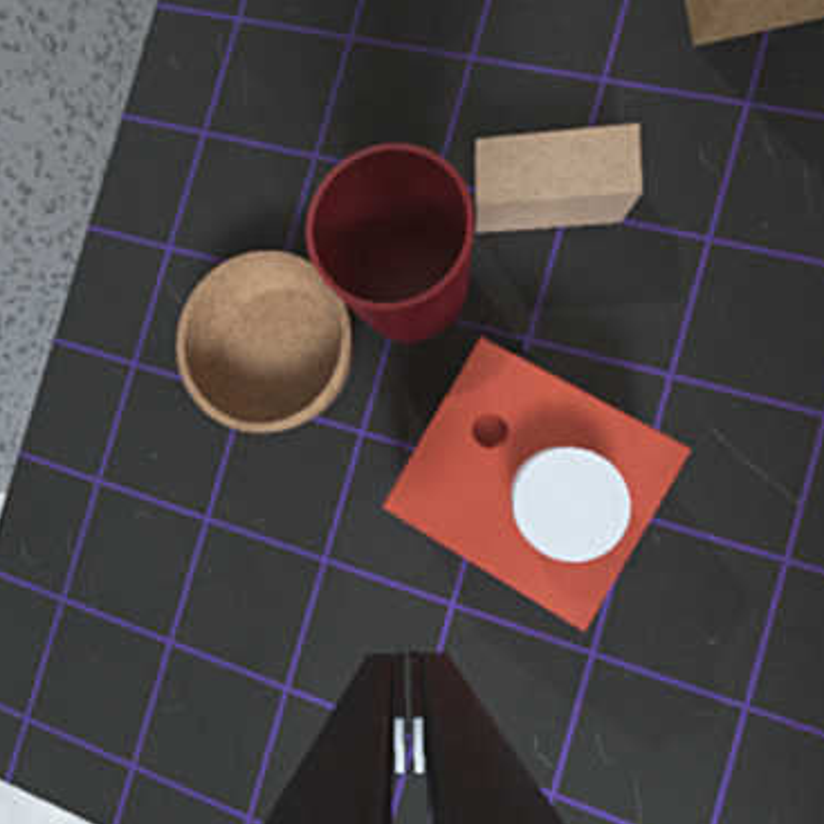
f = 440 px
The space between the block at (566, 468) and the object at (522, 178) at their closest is 5.0 cm.
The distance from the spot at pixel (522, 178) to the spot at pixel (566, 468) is 10.1 cm.
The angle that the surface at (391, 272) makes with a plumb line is 90 degrees.
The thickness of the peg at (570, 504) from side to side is 3.1 cm.
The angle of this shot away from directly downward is 8 degrees.
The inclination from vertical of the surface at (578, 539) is 90 degrees.
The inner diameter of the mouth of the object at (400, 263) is 4.6 cm.
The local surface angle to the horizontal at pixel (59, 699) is 0 degrees.
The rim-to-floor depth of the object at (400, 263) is 5.0 cm.
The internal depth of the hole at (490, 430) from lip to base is 0.6 cm.
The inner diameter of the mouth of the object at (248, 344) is 6.2 cm.
